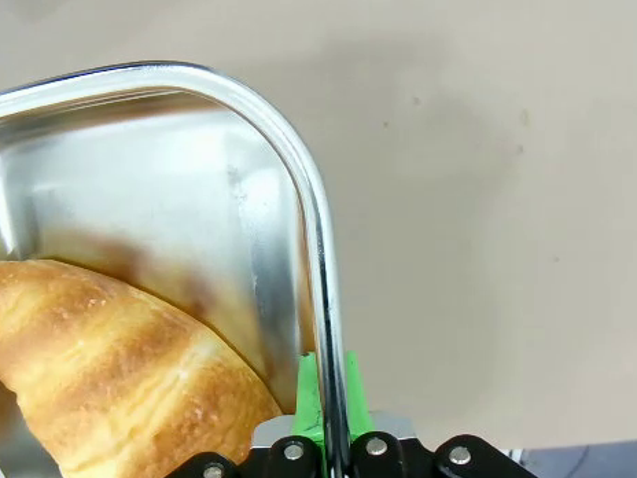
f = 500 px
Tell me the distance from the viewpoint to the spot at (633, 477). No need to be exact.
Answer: Looks like 1.36 m.
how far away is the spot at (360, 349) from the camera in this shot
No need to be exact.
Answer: 0.38 m, roughly.
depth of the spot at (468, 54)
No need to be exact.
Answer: Roughly 0.31 m from the viewpoint.
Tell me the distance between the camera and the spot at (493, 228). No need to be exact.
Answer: 0.35 m.
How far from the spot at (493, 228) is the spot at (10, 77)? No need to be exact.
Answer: Estimated: 0.40 m.
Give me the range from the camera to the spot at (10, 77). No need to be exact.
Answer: That's 0.34 m.
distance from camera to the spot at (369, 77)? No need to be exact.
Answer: It's 0.32 m away.
